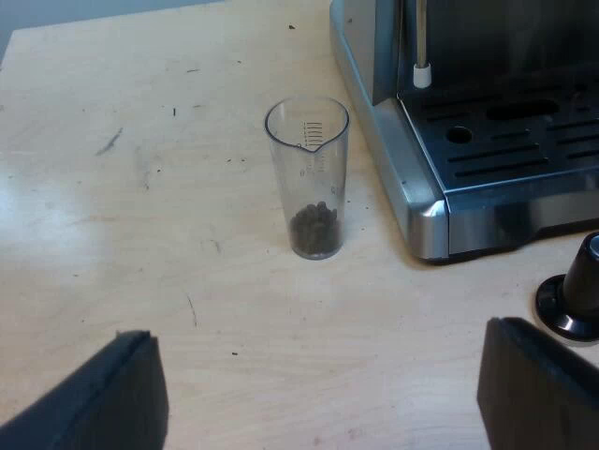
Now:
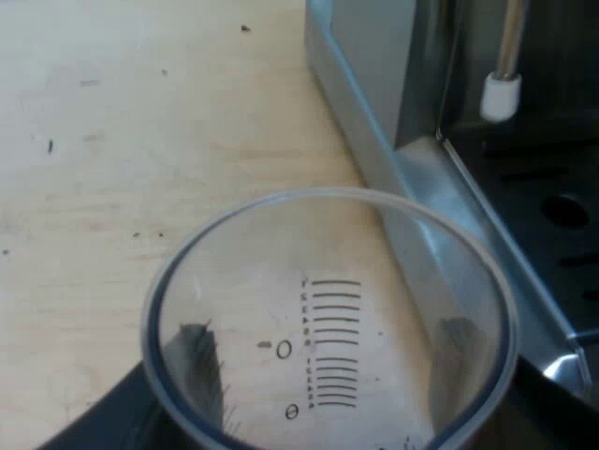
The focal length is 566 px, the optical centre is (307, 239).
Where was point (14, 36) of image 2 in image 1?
[139, 39]
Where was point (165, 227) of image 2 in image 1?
[244, 156]
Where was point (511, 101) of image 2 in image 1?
[427, 78]
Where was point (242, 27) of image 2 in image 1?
[289, 26]
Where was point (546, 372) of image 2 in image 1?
[428, 208]
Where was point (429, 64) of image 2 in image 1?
[386, 58]
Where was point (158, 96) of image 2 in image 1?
[236, 77]
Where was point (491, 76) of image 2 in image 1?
[415, 65]
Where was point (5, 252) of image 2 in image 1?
[158, 171]
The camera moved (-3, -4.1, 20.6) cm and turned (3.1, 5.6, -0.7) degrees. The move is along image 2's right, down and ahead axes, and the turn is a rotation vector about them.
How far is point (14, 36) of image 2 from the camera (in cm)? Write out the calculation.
Same point in image 1: (139, 39)
Lens distortion: small
Corrected for the turn = (139, 39) rotated by (-3.1, -5.6, 0.7) degrees = (83, 64)
Disparity in x = 83 - 14 = 69 px
Pixels from centre = 83 - 307 = -224 px
Depth = (focal length × move right - pixels from centre × move ahead) / disparity = (566 × (-3) - (-224) × 20.6) / 69 = (-1698 - (-4614.4)) / 69 = 2916.4 / 69 = 42.3 cm
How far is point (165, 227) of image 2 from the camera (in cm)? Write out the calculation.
Same point in image 1: (244, 156)
Lens distortion: small
Corrected for the turn = (244, 156) rotated by (-3.1, -5.6, 0.7) degrees = (189, 185)
Disparity in y = 185 - 227 = -42 px
Pixels from centre = 185 - 239 = -54 px
Depth = (focal length × move down - pixels from centre × move ahead) / disparity = (566 × (-4.1) - (-54) × 20.6) / (-42) = (-2320.6 - (-1112.4)) / (-42) = -1208.2 / (-42) = 28.8 cm
